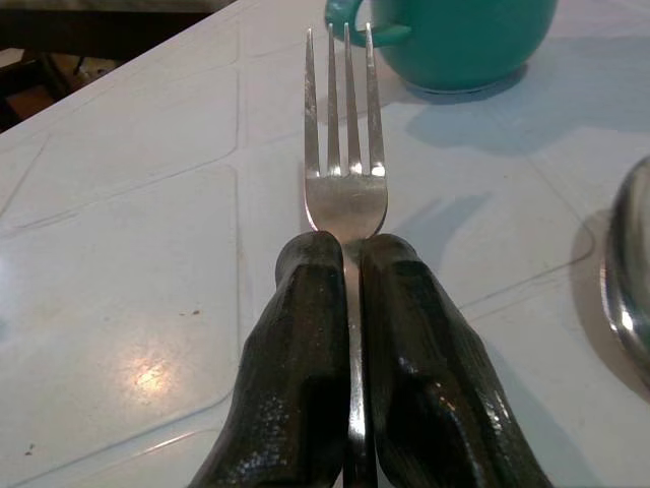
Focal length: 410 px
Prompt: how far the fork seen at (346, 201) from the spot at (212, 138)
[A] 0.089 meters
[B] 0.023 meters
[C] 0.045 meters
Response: [A] 0.089 meters

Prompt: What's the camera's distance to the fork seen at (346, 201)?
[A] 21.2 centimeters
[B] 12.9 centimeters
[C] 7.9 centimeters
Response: [B] 12.9 centimeters

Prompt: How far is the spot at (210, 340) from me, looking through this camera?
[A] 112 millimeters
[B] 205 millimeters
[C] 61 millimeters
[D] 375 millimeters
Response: [A] 112 millimeters

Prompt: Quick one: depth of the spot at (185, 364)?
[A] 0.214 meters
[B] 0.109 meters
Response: [B] 0.109 meters

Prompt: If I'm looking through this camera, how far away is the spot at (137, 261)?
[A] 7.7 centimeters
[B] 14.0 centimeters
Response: [B] 14.0 centimeters

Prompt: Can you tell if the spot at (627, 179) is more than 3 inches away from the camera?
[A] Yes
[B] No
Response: [A] Yes

